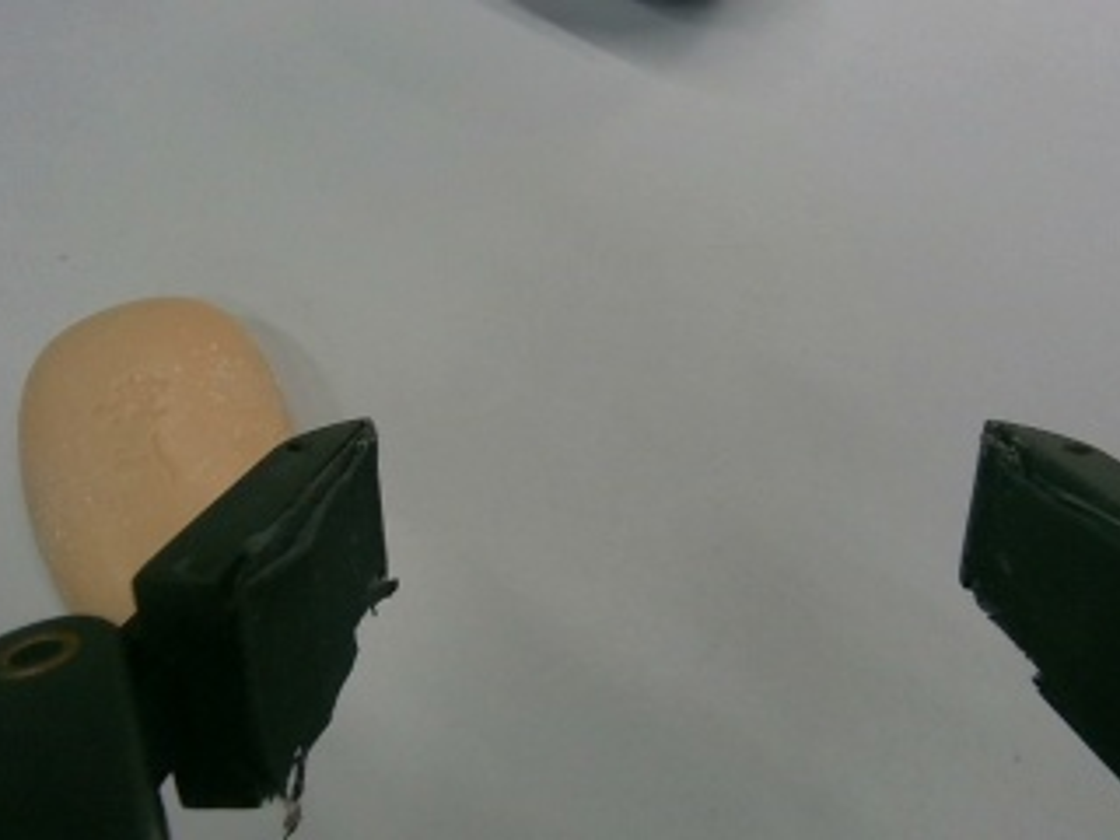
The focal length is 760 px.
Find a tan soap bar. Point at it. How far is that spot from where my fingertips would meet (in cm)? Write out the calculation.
Where the fingertips would meet: pixel (667, 463), depth ≈ 11.2 cm
Tan soap bar: pixel (152, 404), depth ≈ 17.4 cm
Ahead = object depth - fingertip depth = 17.4 - 11.2 = 6.2 cm
Right of the fingertips ≈ -11.3 cm
Down from the fingertips ≈ -1.0 cm
Straight-line distance = √(ahead² + right² + down²) = √(6.2² + (-11.3)² + (-1.0)²) = 12.9 cm
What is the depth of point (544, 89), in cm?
27.0
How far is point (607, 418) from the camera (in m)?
0.210
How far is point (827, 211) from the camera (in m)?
0.252
